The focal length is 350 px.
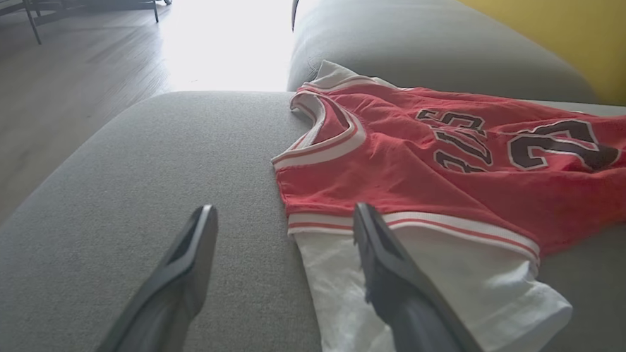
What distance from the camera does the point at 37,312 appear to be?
0.187 metres

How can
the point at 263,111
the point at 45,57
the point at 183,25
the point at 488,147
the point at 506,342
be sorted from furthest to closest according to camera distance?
the point at 183,25 > the point at 45,57 > the point at 263,111 > the point at 488,147 > the point at 506,342

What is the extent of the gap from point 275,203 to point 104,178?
0.533ft

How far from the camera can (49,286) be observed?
20.2 cm

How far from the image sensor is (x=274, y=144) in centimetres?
33.4

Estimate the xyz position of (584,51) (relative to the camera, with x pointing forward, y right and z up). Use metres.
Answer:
(0.754, 0.565, 0.260)

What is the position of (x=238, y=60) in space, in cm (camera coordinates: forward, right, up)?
(167.5, -36.2, 56.6)

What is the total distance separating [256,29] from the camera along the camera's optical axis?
213.8cm

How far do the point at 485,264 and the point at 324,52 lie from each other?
56.2 cm

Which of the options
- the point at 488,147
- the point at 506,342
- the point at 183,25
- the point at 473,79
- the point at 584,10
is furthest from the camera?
the point at 183,25

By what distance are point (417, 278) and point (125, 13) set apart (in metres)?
2.909

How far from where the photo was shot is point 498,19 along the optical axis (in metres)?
1.078

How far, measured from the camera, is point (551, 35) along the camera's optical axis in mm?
852

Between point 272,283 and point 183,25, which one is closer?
point 272,283

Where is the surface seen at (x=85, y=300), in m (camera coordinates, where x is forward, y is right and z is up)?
(0.195, -0.138, -0.076)

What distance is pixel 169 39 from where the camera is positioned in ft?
6.276

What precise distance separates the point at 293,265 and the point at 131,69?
1.618 m

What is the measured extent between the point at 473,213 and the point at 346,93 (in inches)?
9.75

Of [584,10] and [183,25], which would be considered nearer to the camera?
[584,10]

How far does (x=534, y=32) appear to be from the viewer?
911 millimetres

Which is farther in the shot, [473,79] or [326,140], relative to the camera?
[473,79]

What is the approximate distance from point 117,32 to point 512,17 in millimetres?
2022

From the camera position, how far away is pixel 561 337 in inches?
7.65
